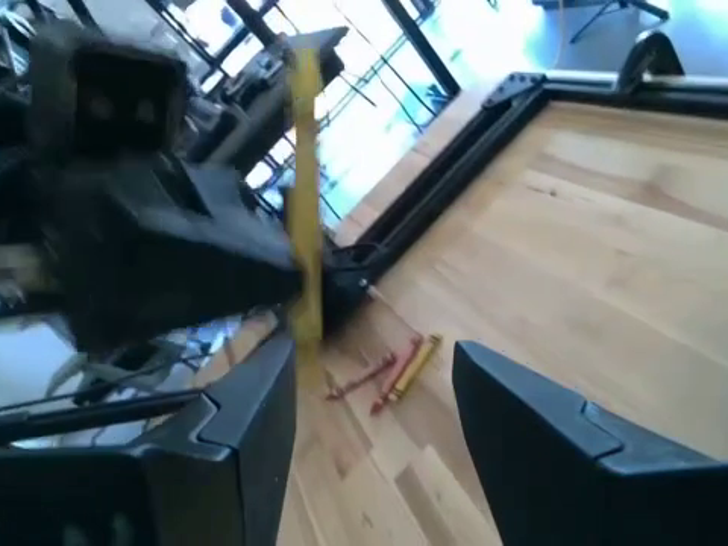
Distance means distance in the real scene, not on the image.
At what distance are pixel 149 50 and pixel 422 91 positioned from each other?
9.675 ft

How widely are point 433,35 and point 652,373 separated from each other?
3.197 m

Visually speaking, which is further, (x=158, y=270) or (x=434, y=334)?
(x=434, y=334)

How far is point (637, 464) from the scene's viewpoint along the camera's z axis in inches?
2.34

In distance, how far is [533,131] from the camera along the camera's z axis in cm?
58.0

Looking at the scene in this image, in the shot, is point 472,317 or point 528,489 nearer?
point 528,489

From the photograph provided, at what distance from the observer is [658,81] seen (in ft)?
1.565

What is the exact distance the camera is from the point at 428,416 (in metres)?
0.432

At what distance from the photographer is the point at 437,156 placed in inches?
25.23

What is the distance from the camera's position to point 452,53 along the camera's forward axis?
3.015 meters

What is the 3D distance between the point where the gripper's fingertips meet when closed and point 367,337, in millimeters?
441

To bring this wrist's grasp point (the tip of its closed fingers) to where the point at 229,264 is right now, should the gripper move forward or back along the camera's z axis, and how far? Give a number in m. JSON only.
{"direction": "forward", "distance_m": 0.025}

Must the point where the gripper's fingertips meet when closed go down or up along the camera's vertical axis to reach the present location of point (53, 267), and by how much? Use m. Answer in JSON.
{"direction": "up", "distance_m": 0.020}

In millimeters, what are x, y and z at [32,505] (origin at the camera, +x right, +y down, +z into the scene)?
(-25, 17, 35)

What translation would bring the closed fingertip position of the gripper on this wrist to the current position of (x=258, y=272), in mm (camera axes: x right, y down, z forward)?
(-34, -19, 22)

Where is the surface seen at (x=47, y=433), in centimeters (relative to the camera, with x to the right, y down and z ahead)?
(-33.9, 17.1, 50.8)

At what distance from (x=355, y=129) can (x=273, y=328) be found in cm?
273.4

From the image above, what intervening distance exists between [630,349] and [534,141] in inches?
11.54

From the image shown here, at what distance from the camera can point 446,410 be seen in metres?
0.422

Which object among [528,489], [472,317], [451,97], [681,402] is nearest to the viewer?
[528,489]

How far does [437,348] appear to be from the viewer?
0.472 m

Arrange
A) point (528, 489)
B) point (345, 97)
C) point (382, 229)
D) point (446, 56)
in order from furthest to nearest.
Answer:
point (345, 97) → point (446, 56) → point (382, 229) → point (528, 489)

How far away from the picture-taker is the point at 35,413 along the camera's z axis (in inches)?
19.94

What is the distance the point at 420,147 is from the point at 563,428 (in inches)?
27.01

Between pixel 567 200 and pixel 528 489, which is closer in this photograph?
pixel 528 489

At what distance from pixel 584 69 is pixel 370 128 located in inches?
52.92

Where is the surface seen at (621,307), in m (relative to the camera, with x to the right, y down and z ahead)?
(0.193, 0.026, 0.379)
